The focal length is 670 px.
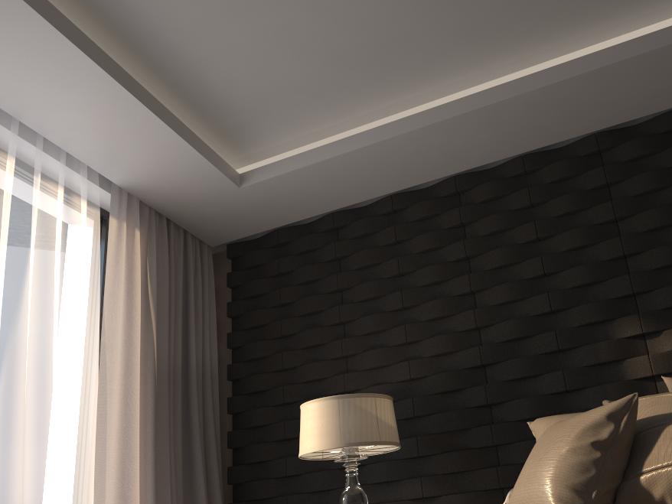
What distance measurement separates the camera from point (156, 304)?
375 cm

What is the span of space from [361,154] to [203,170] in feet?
2.71

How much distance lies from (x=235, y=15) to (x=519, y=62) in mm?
1329

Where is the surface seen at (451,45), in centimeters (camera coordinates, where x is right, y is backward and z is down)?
(53, -304, -94)

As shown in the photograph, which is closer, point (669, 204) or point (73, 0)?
point (73, 0)

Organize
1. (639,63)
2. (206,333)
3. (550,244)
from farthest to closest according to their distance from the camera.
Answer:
(206,333) > (550,244) > (639,63)

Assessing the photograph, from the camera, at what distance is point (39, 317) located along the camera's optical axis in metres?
3.08

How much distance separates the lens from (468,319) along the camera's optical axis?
11.4ft

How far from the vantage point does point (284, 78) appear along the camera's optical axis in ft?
10.6

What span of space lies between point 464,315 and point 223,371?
1.63 m

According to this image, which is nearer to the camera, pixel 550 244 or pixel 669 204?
pixel 669 204

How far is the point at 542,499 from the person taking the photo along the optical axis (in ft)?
6.52

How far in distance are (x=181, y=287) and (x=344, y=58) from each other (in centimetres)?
175

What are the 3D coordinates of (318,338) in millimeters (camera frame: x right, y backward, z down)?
(-101, -3910, 498)

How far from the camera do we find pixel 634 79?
302cm

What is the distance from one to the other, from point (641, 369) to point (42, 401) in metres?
2.63

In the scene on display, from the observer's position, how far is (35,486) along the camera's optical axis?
287 centimetres

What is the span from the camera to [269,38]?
2.96 meters

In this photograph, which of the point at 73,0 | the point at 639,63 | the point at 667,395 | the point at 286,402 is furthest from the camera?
the point at 286,402

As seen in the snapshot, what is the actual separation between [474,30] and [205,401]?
2.56 meters

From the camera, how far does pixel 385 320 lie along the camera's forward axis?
3735 mm

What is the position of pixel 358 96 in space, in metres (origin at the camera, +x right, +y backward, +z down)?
(0.12, -3.37, -0.77)
